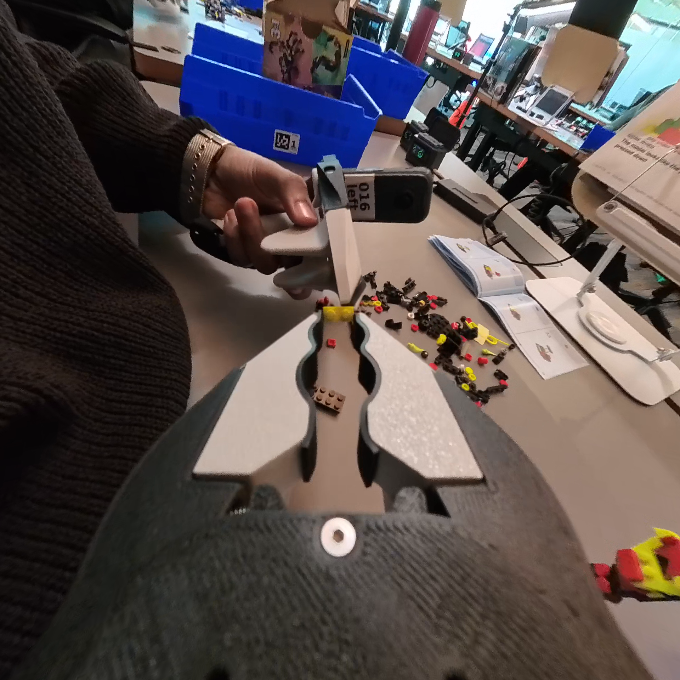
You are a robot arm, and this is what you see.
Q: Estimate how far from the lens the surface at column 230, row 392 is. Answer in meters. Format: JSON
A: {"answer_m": 0.085}
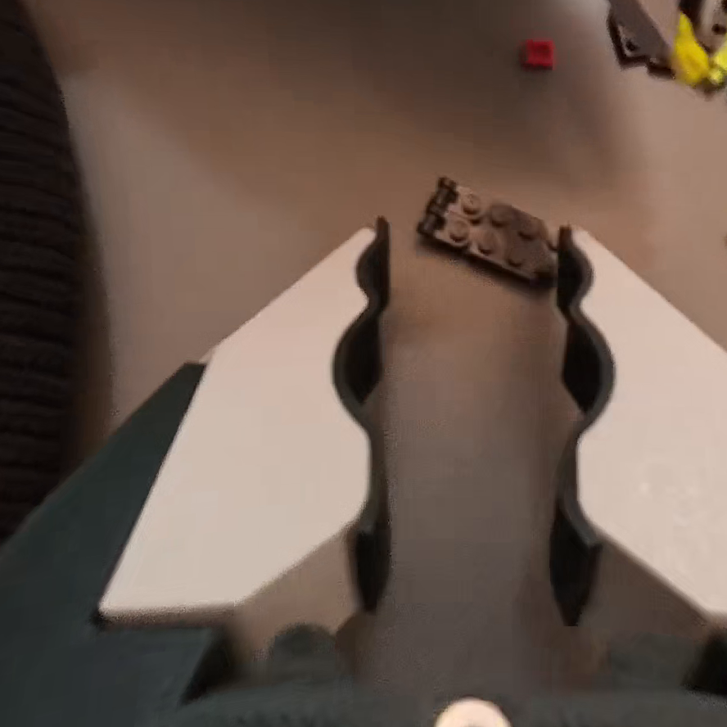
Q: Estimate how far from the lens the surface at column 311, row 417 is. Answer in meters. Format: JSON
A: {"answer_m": 0.088}
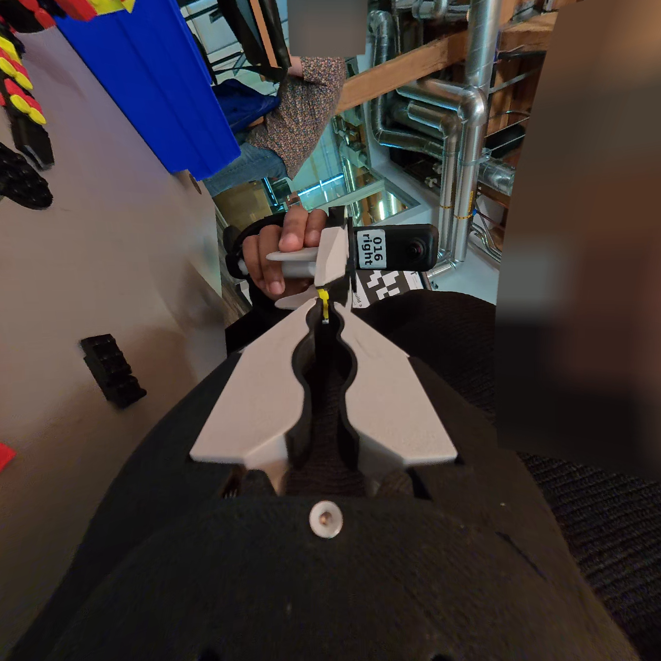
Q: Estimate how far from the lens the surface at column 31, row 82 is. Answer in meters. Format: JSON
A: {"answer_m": 0.183}
